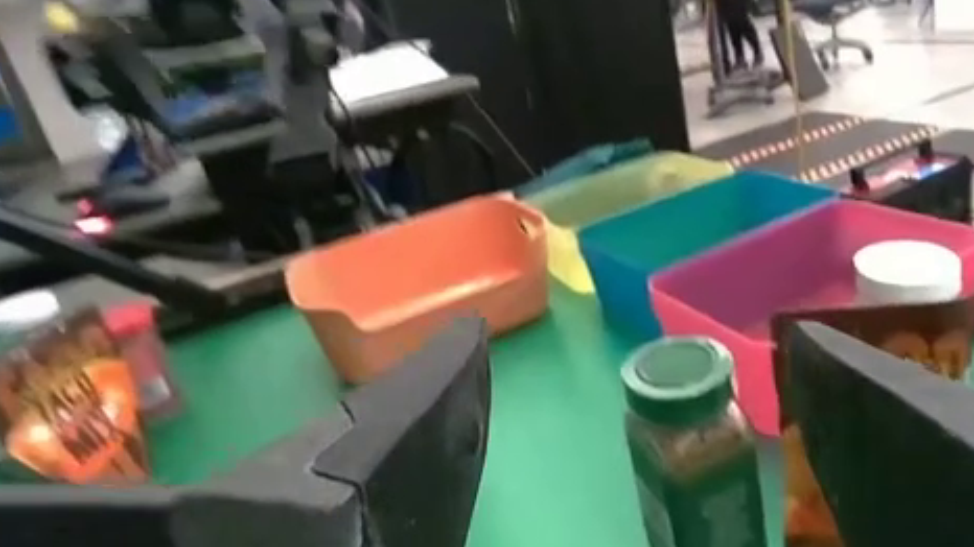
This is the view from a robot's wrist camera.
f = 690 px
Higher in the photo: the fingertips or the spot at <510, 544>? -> the fingertips
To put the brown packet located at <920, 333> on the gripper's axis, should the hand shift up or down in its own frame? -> down
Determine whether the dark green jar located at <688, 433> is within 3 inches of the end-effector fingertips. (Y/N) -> N
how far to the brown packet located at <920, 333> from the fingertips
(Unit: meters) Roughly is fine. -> 0.19
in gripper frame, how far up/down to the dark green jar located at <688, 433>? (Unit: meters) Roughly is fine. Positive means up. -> -0.11
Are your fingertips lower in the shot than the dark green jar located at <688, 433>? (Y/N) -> N
